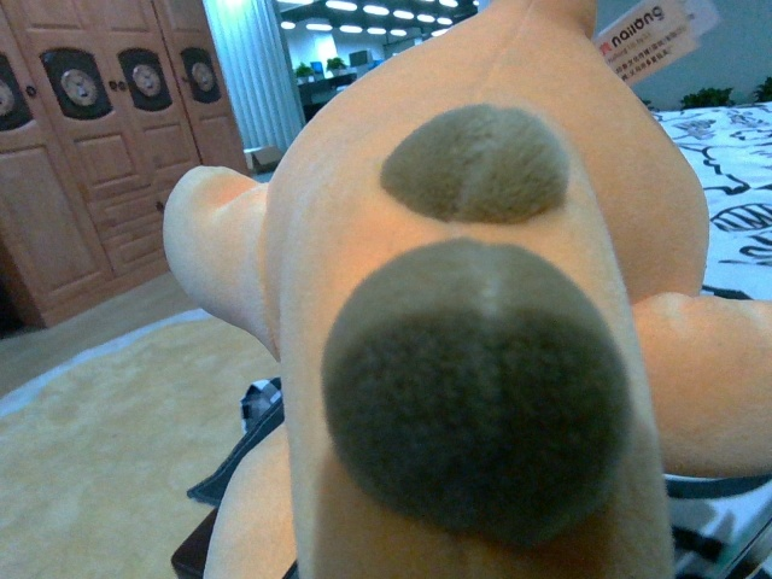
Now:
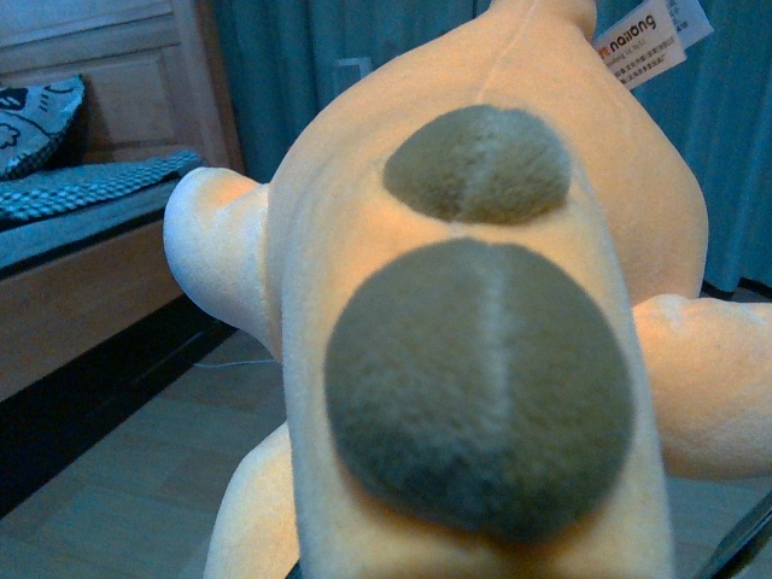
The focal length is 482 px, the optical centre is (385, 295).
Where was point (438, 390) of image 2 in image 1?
moved
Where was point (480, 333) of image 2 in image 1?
moved
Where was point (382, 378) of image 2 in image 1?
moved
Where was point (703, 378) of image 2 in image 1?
moved
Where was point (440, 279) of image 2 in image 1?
moved
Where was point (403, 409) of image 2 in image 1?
moved
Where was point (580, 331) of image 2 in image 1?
moved
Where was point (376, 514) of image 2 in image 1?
moved
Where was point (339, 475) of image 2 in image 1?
moved
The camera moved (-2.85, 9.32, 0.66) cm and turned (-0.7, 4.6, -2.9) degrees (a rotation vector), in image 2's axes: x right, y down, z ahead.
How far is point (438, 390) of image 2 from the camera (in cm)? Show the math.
Same point in image 1: it moved, so can't triangulate
Depth ≈ 7.4 cm
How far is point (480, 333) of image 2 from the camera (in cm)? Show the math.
Same point in image 1: it moved, so can't triangulate
Depth ≈ 7.5 cm
